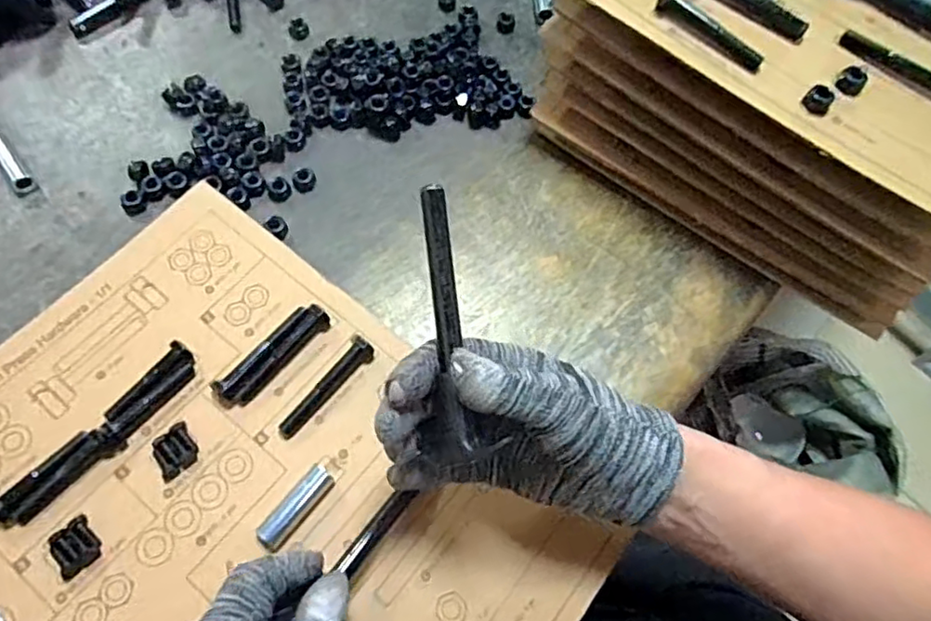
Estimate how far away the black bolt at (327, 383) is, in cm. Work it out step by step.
Edge pixels: (369, 343), (285, 439)
Actual size ≈ 8.0 cm
Apparent size = √((369 - 285)² + (439 - 343)²) = 128 px
Focal length ≈ 640 px
Depth = focal length × actual size / apparent size = 640 × 8.0 / 128 = 40.0 cm
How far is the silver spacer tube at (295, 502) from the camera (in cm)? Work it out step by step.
Edge pixels: (328, 471), (261, 547)
Actual size ≈ 5.9 cm
Apparent size = √((328 - 261)² + (547 - 471)²) = 101 px
Depth = focal length × actual size / apparent size = 640 × 5.9 / 101 = 37.4 cm
